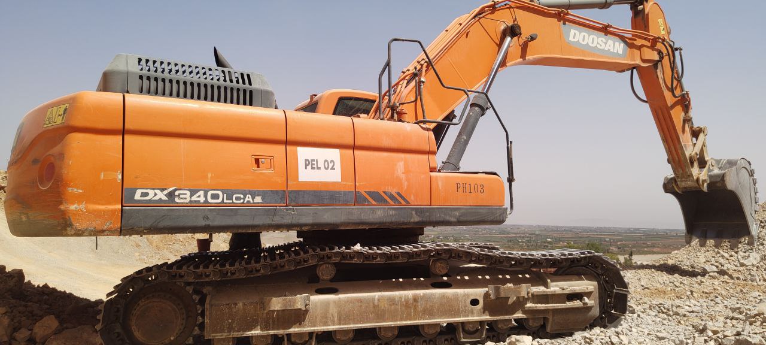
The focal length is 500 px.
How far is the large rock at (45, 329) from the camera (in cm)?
439.5
